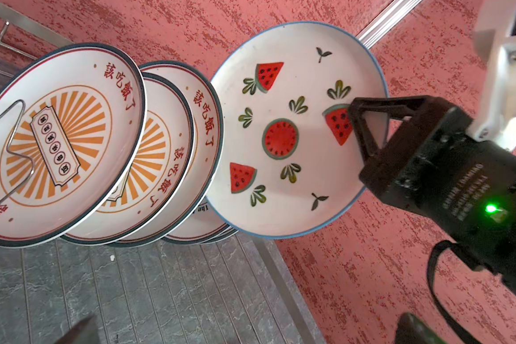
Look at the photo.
How should the gripper move sideways to get away from the plate seen at (287,84): to the left or to the right?
=> Left.
Is a 50 cm forward movement of the gripper going to undershoot the plate seen at (287,84) with the fingertips?
=> No.
Which vertical image direction gets the gripper lined up with the plate seen at (287,84)?
=> Up.
